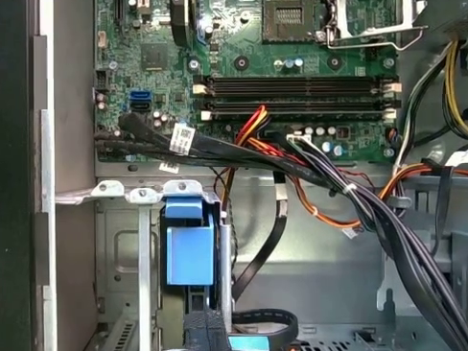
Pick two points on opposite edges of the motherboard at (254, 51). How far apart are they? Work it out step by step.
Actual size ≈ 24.4 cm
Opposite edges: (95, 51), (395, 51)
Size in pixels = 395 - 95 = 300 px
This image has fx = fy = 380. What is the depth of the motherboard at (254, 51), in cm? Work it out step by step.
Depth = focal length · actual size / size in pixels = 380 · 24.4 / 300 = 30.9 cm
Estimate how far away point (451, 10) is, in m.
0.25
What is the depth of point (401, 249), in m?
0.22
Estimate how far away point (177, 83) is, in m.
0.31
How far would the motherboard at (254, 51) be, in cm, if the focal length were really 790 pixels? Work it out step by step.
Depth = focal length · actual size / size in pixels = 790 · 24.4 / 300 = 64.3 cm
